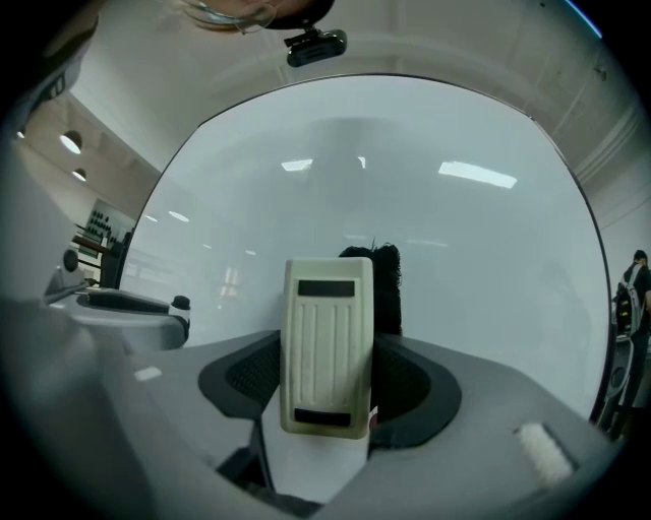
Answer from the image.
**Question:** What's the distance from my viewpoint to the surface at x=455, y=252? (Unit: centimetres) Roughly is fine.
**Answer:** 11 centimetres

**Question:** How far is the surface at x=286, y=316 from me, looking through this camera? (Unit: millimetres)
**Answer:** 81 millimetres

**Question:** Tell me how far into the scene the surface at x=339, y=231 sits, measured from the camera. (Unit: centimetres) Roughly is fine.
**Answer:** 14 centimetres

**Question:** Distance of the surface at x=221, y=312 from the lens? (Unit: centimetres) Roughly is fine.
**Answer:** 14 centimetres

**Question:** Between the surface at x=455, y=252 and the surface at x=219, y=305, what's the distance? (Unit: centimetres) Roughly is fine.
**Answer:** 24 centimetres

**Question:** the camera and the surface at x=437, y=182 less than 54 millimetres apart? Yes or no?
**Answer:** no

